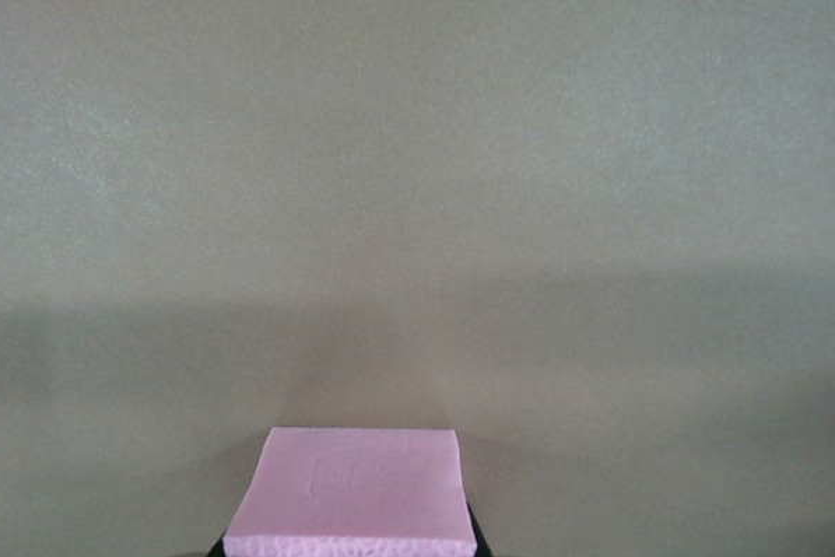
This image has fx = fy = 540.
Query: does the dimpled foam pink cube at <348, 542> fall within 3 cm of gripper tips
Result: no
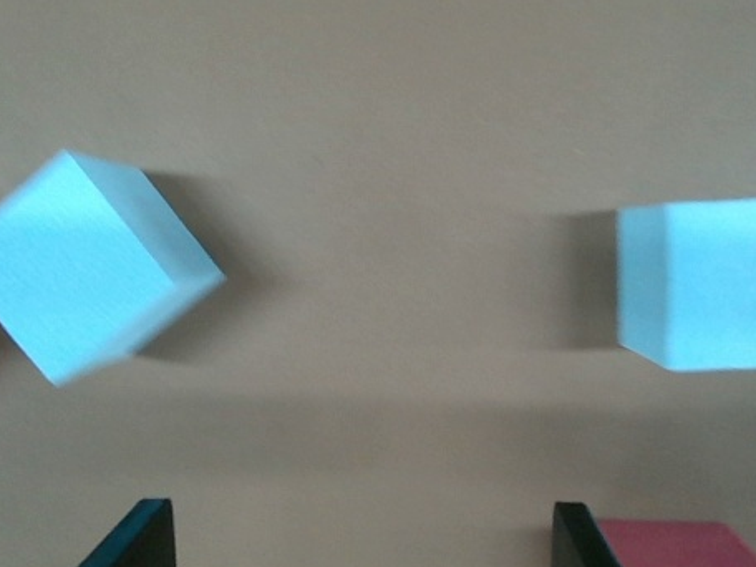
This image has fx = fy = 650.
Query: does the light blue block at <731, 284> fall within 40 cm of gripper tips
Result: yes
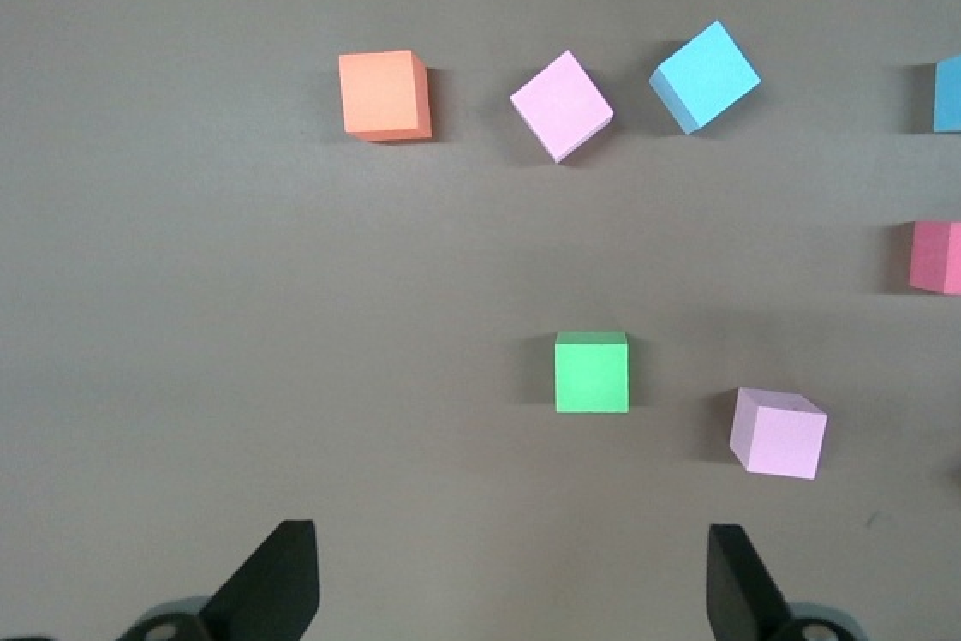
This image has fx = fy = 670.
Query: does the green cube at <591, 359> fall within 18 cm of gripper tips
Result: no
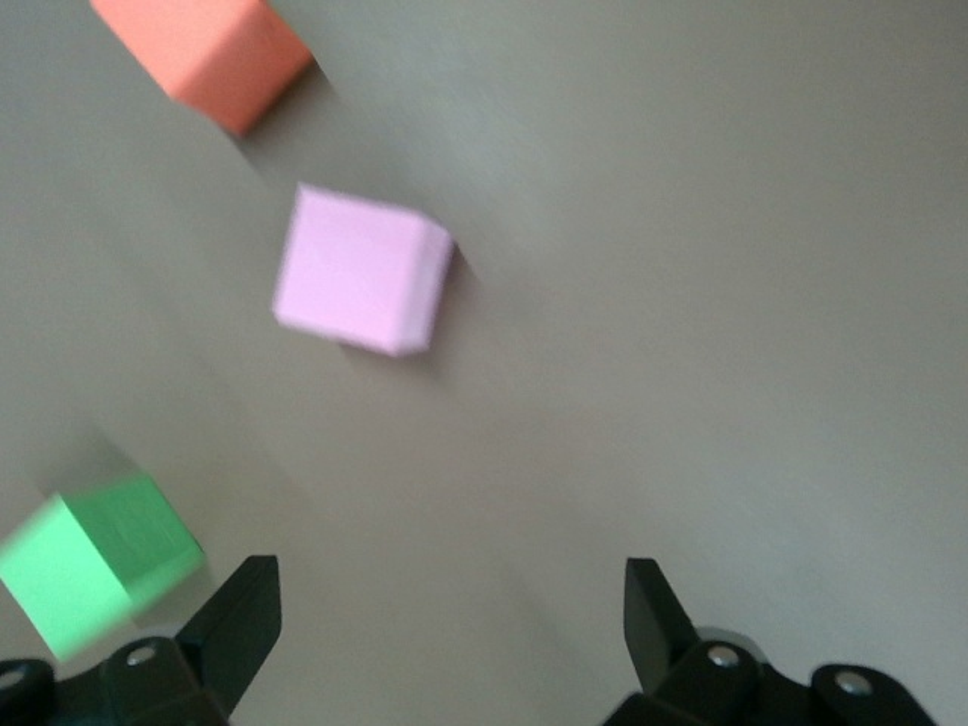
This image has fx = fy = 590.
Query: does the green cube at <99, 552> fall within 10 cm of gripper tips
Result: no
